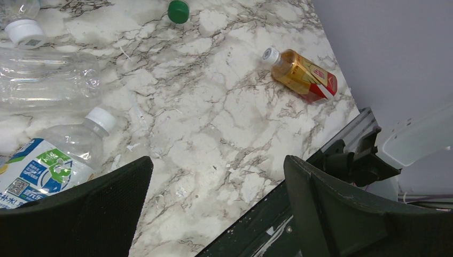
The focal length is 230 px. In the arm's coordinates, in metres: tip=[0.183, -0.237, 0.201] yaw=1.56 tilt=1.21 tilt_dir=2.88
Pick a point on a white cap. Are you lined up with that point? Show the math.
White cap: at (24, 30)
Where the gripper would land if lowered vertically: (142, 177)
Gap right in the image: about -0.139 m
Gap up in the image: about 0.140 m
Image right, in the arm's axes = (cos(yaw), sin(yaw)) = (cos(1.56), sin(1.56)) = (0.011, 1.000)
Image up, in the arm's axes = (-sin(yaw), cos(yaw)) = (-1.000, 0.011)
Move = gap right * image right + gap up * image up = -0.139 * (0.011, 1.000) + 0.140 * (-1.000, 0.011) = (-0.142, -0.137) m
Goal = tip + move = (0.183, -0.237) + (-0.142, -0.137) = (0.041, -0.374) m
Length of the move = sqrt((-0.142)^2 + (-0.137)^2) = 0.197 m
Lined up (within 0.02 m)? 0.197 >= 0.02, so no
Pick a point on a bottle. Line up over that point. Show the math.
Bottle: at (304, 77)
Where the gripper would land if lowered vertically: (142, 177)
Gap right in the image: about 0.283 m
Gap up in the image: about 0.202 m
Image right, in the arm's axes = (cos(yaw), sin(yaw)) = (cos(1.56), sin(1.56)) = (0.011, 1.000)
Image up, in the arm's axes = (-sin(yaw), cos(yaw)) = (-1.000, 0.011)
Move = gap right * image right + gap up * image up = 0.283 * (0.011, 1.000) + 0.202 * (-1.000, 0.011) = (-0.199, 0.285) m
Goal = tip + move = (0.183, -0.237) + (-0.199, 0.285) = (-0.016, 0.048) m
Length of the move = sqrt((-0.199)^2 + 0.285^2) = 0.348 m
Lined up to begin with (within 0.02 m)? 0.348 >= 0.02, so no
